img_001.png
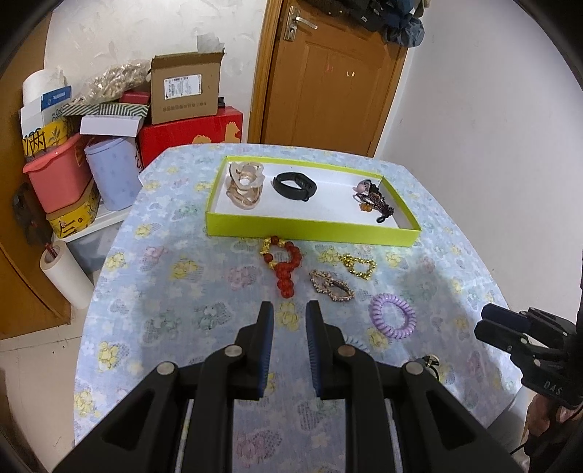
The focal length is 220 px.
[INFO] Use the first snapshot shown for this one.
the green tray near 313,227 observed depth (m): 0.250
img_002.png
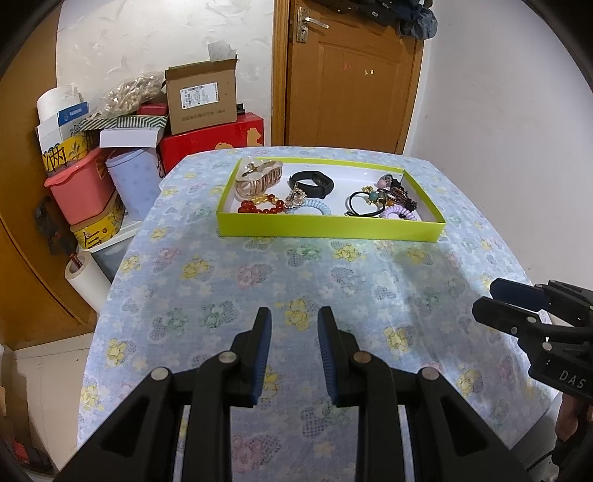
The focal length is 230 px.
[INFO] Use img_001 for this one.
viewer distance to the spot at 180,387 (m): 0.062
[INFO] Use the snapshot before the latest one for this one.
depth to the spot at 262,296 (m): 0.205
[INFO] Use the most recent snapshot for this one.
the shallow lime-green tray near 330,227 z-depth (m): 0.244
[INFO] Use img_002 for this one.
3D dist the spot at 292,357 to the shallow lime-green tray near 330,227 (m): 0.141
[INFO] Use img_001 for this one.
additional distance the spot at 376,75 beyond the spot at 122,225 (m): 0.687
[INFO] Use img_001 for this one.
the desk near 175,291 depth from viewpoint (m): 0.191
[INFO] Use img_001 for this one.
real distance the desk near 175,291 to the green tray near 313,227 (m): 0.161
